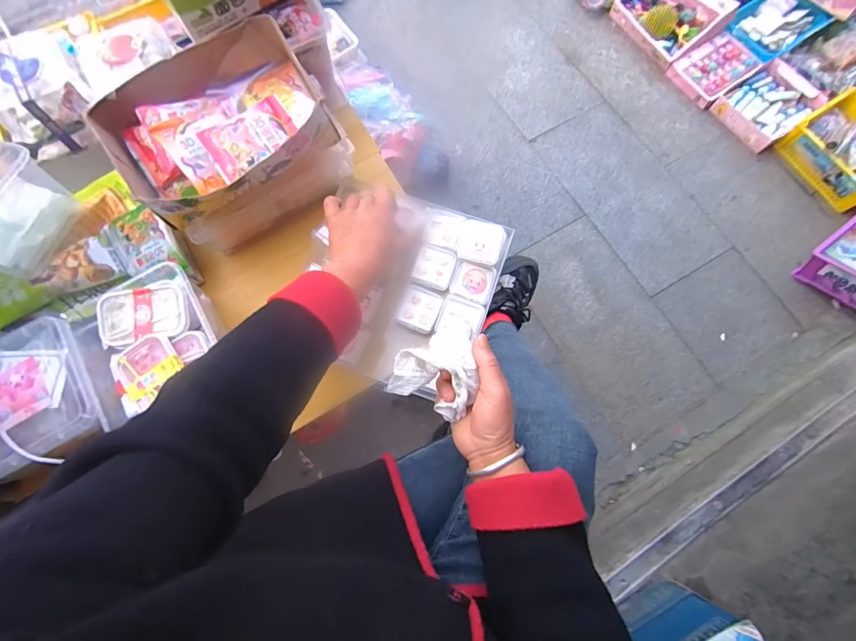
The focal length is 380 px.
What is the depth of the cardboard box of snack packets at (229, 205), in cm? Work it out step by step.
Opposite edges: (129, 189), (313, 78)
Physical size ~ 26.7 cm
Apparent size = sqrt((313 - 129)**2 + (189 - 78)**2) = 215 px
Distance = focal length * physical size / apparent size = 380 * 26.7 / 215 = 47.2 cm
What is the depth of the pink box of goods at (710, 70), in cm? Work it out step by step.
Opposite edges: (681, 91), (744, 45)
Physical size ~ 24.4 cm
Apparent size = sqrt((744 - 681)**2 + (91 - 45)**2) = 78 px
Distance = focal length * physical size / apparent size = 380 * 24.4 / 78 = 118.9 cm
